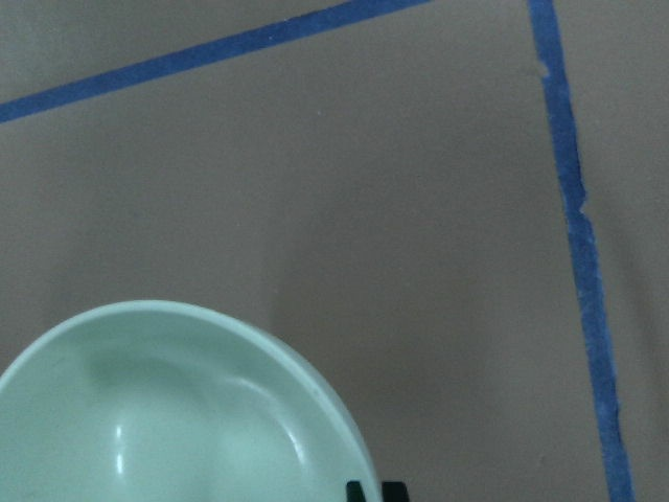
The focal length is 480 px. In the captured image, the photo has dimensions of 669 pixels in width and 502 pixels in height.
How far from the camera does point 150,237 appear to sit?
0.240 meters

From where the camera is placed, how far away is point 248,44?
223 millimetres

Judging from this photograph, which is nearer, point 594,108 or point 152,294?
point 594,108

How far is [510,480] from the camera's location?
20.8 cm

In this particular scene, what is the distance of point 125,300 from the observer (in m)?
0.245

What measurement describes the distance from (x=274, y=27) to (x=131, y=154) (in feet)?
0.306

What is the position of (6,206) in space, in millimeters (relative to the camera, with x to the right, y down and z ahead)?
(-176, -23, 258)

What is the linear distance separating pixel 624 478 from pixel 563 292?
0.081 metres

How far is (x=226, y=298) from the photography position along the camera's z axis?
0.233 metres

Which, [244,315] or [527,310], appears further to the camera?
[244,315]

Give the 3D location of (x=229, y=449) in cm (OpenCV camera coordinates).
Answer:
(-4.3, 8.1, 19.5)

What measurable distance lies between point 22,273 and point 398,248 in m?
0.201

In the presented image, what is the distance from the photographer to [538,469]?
0.675 ft

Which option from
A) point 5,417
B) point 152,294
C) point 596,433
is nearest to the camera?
point 5,417

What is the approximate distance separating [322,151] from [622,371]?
157 millimetres

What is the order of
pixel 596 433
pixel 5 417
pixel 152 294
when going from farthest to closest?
pixel 152 294, pixel 596 433, pixel 5 417

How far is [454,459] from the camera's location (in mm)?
213

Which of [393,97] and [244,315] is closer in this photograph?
[393,97]

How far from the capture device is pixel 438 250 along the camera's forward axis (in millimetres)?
210

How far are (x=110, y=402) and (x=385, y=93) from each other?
0.172 m

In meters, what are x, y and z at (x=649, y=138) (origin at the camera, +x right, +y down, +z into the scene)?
(0.124, -0.044, 0.190)

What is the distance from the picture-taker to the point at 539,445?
205 millimetres

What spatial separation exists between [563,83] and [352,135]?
0.291ft
